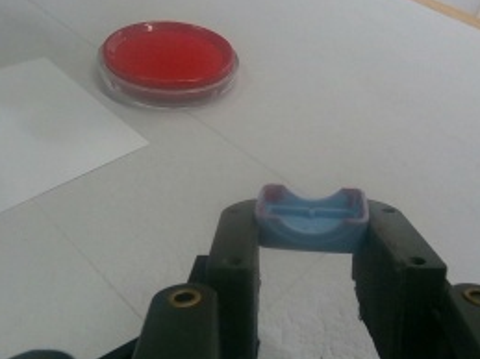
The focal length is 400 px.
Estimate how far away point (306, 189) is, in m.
0.193
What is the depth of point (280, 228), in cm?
7.9
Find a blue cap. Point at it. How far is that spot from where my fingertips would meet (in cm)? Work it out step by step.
Where the fingertips would meet: at (303, 234), depth: about 11.2 cm
Blue cap: at (310, 219), depth: about 8.1 cm
Forward = object depth - fingertip depth = 8.1 - 11.2 = -3.1 cm
Right of the fingertips: about -0.1 cm
Down from the fingertips: about -0.5 cm
Distance = sqrt(forward^2 + right^2 + down^2) = sqrt((-3.1)^2 + (-0.1)^2 + (-0.5)^2) = 3.1 cm
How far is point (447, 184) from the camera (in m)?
0.211
